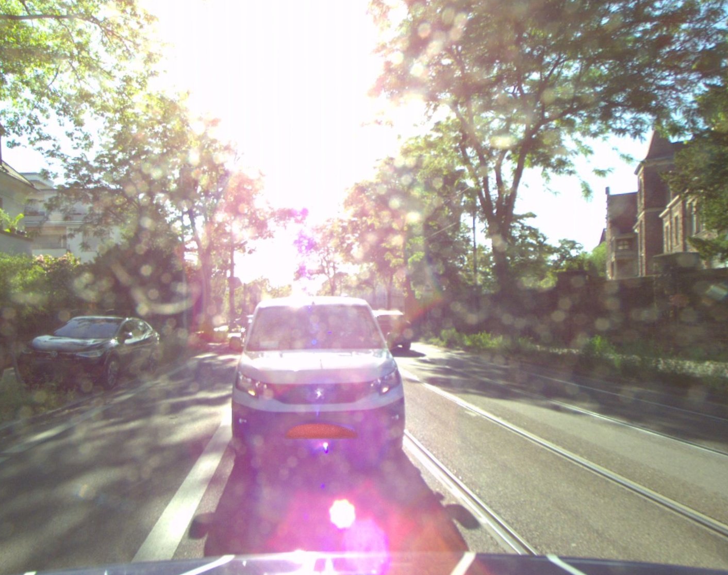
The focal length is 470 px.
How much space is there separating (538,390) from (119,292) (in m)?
23.4

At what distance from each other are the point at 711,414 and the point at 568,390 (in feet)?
8.68

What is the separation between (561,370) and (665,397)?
3.52m

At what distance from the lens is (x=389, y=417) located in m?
4.38

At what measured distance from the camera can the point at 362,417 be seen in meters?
4.24

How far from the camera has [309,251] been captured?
7468 centimetres

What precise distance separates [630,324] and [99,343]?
49.1ft

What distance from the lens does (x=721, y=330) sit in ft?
40.7

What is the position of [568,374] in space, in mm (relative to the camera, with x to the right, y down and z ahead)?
(4850, 2134, 11931)

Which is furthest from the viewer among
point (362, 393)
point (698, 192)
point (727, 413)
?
point (698, 192)

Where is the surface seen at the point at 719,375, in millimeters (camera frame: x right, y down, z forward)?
(6091, 1573, 8870)

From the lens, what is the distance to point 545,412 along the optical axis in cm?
819

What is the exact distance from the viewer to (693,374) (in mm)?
9128

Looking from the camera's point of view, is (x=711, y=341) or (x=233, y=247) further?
(x=233, y=247)

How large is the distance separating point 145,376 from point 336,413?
983cm

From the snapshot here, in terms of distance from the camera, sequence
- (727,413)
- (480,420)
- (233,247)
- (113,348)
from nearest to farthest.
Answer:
(480,420) → (727,413) → (113,348) → (233,247)

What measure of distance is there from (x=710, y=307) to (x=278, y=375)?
485 inches

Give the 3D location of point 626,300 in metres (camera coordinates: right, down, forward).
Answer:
(7.91, 0.44, 15.51)

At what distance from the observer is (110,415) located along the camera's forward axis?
7671 millimetres

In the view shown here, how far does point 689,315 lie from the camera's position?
13.3 m

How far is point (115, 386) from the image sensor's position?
10.5 metres

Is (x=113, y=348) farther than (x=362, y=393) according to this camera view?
Yes

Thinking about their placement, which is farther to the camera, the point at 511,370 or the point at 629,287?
the point at 629,287
